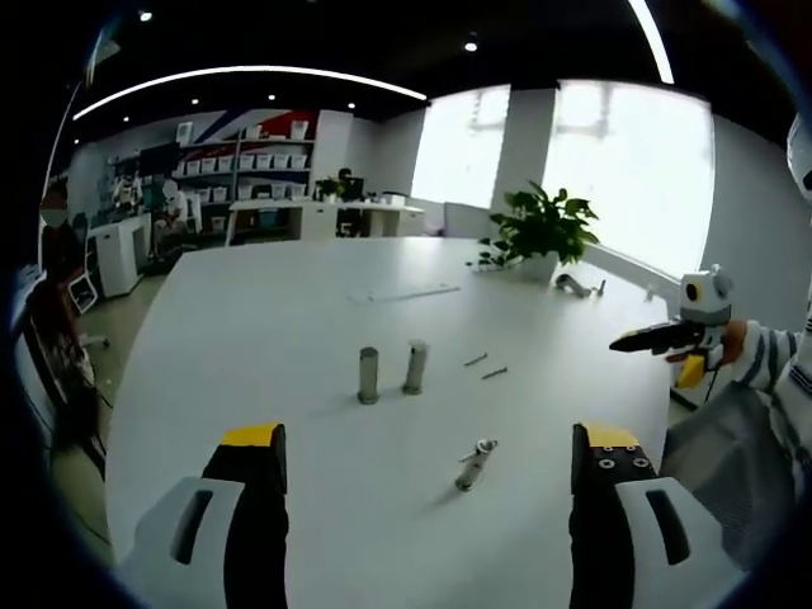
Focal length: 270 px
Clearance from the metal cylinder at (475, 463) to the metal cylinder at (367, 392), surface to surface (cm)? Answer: 13 centimeters
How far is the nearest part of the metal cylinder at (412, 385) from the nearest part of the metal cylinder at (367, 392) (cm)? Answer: 4 centimeters
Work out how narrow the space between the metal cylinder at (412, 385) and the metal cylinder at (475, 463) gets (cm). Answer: 13 centimeters
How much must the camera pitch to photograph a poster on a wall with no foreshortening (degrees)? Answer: 24°
